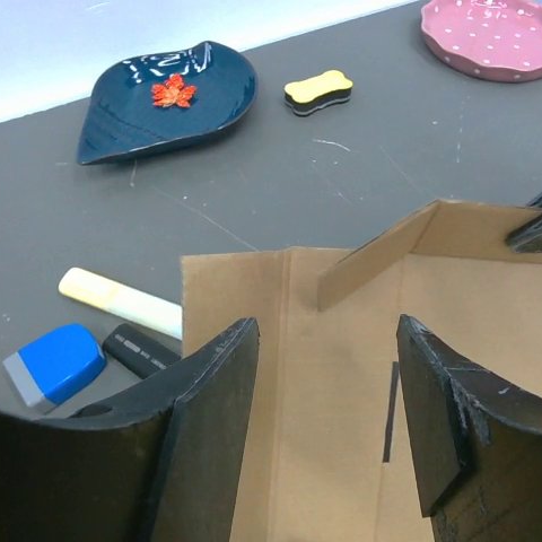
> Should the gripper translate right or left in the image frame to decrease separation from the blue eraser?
Left
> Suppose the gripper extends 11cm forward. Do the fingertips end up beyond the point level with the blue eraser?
Yes
